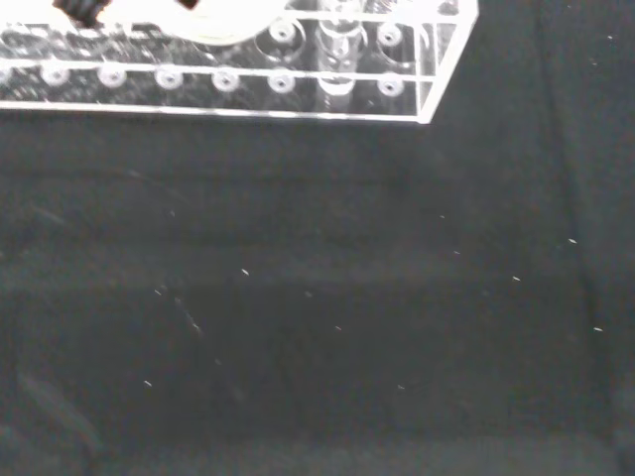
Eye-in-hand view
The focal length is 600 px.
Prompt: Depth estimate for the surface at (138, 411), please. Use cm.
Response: Looking through the camera, the surface at (138, 411) is about 22.3 cm away.

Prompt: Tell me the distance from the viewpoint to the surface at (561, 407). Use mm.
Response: The camera sees the surface at (561, 407) at a depth of 232 mm.

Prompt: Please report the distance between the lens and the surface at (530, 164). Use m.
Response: In this image, the depth of the surface at (530, 164) is roughly 0.262 m.

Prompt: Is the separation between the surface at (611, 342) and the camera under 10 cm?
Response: no

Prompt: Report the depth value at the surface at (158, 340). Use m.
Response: Relative to the camera, the surface at (158, 340) sits at a depth of 0.231 m.

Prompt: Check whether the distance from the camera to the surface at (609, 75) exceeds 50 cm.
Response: no

